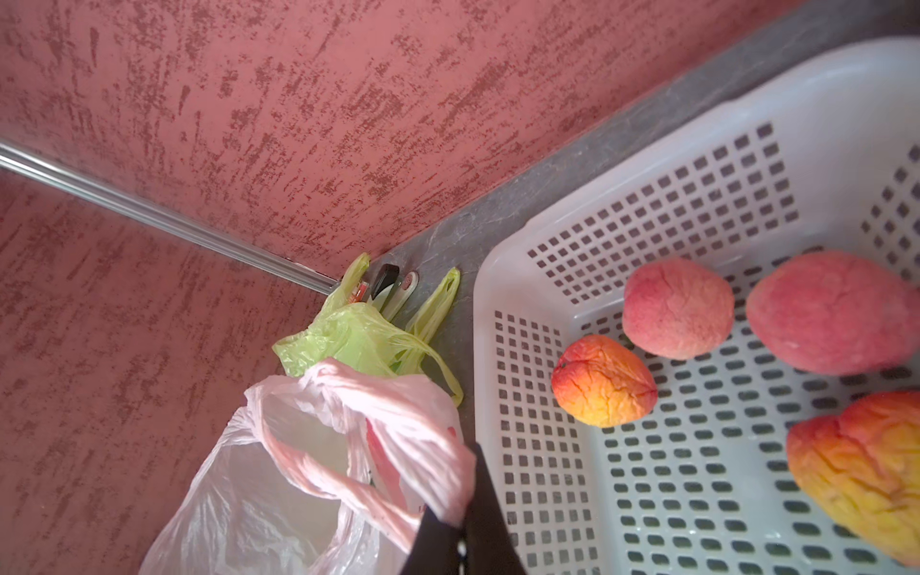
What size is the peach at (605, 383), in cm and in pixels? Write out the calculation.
Physical size ≈ 5.9 cm
Edges: (579, 420), (629, 351)
Size in the image = √((629 − 579)² + (420 − 351)²) = 85 px
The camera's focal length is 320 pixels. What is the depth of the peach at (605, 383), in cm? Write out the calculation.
Distance = focal length × physical size / size in the image = 320 × 5.9 / 85 = 22.2 cm
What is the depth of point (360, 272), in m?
0.682
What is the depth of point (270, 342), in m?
0.780
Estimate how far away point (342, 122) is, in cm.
44.6
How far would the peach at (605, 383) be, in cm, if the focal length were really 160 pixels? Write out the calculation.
Distance = focal length × physical size / size in the image = 160 × 5.9 / 85 = 11.1 cm
